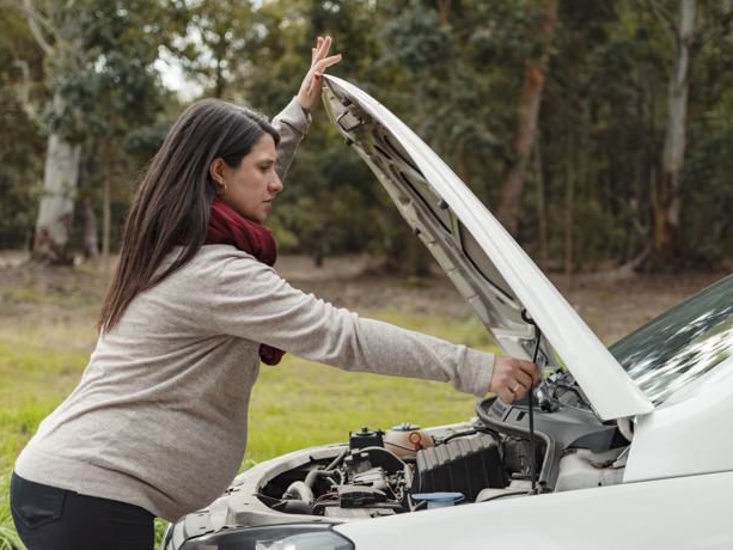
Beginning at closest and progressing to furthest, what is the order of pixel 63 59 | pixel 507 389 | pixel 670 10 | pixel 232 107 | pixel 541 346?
pixel 507 389, pixel 232 107, pixel 541 346, pixel 63 59, pixel 670 10

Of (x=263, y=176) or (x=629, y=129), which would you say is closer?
(x=263, y=176)

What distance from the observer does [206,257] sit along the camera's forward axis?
60.9 inches

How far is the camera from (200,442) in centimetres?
159

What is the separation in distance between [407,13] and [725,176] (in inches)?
427

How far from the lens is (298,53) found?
20.0 meters

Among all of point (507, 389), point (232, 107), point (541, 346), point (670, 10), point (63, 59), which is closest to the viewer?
point (507, 389)

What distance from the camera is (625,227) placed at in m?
28.4

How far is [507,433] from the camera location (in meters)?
1.90

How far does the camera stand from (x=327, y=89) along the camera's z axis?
2.12 metres

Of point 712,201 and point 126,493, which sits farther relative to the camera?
point 712,201

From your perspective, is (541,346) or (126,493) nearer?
(126,493)

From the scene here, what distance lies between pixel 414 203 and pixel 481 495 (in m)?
0.95

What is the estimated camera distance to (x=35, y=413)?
5618mm

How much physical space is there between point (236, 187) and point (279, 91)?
1842 cm

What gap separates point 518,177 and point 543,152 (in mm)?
6737

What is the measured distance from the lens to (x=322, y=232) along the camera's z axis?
90.5 ft

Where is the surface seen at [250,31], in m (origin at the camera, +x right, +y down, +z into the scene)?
(-3.45, -7.25, 19.69)

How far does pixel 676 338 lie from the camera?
76.5 inches

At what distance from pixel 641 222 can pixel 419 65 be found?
1626cm

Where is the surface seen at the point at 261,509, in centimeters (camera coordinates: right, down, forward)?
(-29, 64, 180)

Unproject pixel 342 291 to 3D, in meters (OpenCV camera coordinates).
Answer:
(-0.70, 0.47, 19.35)

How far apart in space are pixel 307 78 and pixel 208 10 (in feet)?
58.9
